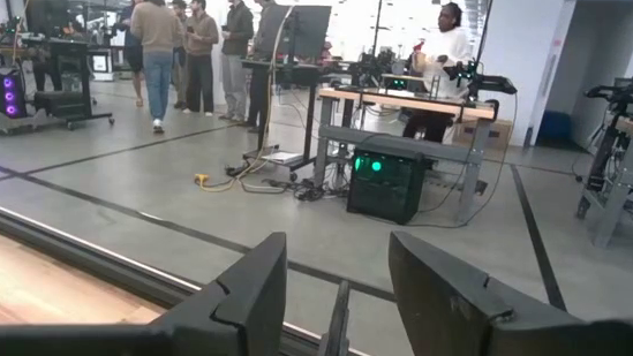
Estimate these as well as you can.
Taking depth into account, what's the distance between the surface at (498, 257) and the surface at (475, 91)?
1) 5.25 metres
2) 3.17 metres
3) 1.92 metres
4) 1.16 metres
4) 1.16 metres
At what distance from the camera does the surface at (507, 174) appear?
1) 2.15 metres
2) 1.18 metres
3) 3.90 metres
3) 3.90 metres
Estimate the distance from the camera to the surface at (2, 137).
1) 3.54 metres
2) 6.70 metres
1) 3.54 metres
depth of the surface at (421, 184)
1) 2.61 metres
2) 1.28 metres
1) 2.61 metres
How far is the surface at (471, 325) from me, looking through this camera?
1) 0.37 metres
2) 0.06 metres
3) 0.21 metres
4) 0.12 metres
2) 0.06 metres
